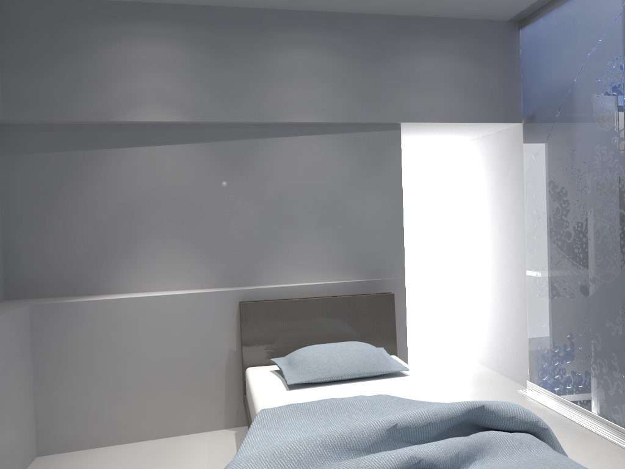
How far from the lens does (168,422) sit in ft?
11.2

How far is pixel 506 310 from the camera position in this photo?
437 centimetres

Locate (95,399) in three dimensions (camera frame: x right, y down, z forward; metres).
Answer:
(-1.31, 1.00, 3.27)

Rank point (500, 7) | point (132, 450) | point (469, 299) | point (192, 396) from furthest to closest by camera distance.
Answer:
point (469, 299)
point (500, 7)
point (192, 396)
point (132, 450)

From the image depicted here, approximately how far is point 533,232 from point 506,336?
96 cm

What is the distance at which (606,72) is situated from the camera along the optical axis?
3.15 m

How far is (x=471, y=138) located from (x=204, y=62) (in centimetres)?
243

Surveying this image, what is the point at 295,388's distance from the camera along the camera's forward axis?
2.95 metres

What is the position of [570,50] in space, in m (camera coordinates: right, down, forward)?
(1.64, -1.17, 3.45)

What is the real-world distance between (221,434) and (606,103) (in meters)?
3.07

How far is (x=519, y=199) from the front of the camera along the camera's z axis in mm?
4127

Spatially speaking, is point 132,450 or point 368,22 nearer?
point 132,450

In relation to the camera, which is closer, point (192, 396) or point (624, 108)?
point (624, 108)

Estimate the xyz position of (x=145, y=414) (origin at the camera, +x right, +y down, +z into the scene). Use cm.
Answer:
(-104, 112, 336)

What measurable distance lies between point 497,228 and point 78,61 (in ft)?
10.9

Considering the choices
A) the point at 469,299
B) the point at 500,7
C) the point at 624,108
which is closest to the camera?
the point at 624,108

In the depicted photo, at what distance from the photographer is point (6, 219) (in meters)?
3.38

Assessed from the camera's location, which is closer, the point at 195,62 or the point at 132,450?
the point at 132,450

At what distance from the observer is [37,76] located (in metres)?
3.30

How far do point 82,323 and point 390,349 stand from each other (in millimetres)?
1956

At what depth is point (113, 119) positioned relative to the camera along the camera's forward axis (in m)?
3.40

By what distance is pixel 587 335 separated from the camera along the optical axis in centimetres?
340

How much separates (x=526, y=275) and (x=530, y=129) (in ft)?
3.55
